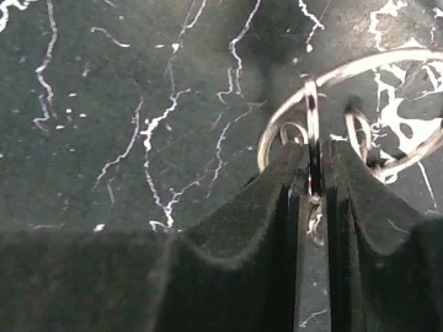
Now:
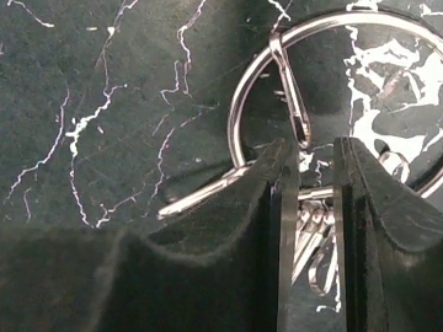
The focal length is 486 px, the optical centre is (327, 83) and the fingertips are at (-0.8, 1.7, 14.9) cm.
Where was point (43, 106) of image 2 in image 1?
[122, 111]
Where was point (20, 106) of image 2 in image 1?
[103, 112]
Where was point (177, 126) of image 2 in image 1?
[232, 121]
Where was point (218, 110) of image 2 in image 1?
[266, 105]
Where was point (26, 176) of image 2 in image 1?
[109, 168]
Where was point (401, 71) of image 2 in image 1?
[420, 65]
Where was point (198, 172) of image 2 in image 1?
[251, 158]
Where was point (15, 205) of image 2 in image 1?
[101, 193]
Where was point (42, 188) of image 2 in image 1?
[122, 178]
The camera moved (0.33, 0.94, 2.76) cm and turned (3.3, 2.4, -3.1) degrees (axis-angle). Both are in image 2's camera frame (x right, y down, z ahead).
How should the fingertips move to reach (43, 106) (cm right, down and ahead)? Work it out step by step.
Same point in image 1: (122, 111)
Lens distortion: small
Without the rotation = (122, 111) rotated by (-3.3, -2.4, 3.1) degrees = (95, 128)
Parallax in x = 95 - 43 = 52 px
Pixels from centre = 95 - 327 = -232 px
Depth = (focal length · move right - pixels from centre · move ahead) / parallax = (486 · 0.33 - (-232) · 2.76) / 52 = (160.38 - (-640.32)) / 52 = 800.7 / 52 = 15.4 cm
Right of the camera = (x - centre x) · depth / focal length = (43 - 327) · 15.4 / 486 = -9.0 cm
Down from the camera = (y - centre y) · depth / focal length = (106 - 83) · 15.4 / 486 = 0.7 cm
From the fingertips = (right, down, depth) - fingertips = (-9.0, 0.7, 15.4) - (-0.8, 1.7, 14.9) = (-8.2, -1.0, 0.5) cm
Between the fingers? no
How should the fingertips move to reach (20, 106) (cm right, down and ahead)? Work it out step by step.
Same point in image 1: (103, 112)
Lens distortion: small
Without the rotation = (103, 112) rotated by (-3.3, -2.4, 3.1) degrees = (75, 128)
Parallax in x = 75 - 20 = 55 px
Pixels from centre = 75 - 327 = -252 px
Depth = (focal length · move right - pixels from centre · move ahead) / parallax = (486 · 0.33 - (-252) · 2.76) / 55 = (160.38 - (-695.52)) / 55 = 855.9 / 55 = 15.6 cm
Right of the camera ≈ -10.0 cm
Down from the camera ≈ 0.7 cm
From the fingertips = (right, down, depth) - fingertips = (-10.0, 0.7, 15.6) - (-0.8, 1.7, 14.9) = (-9.2, -1.0, 0.7) cm
Between the fingers? no
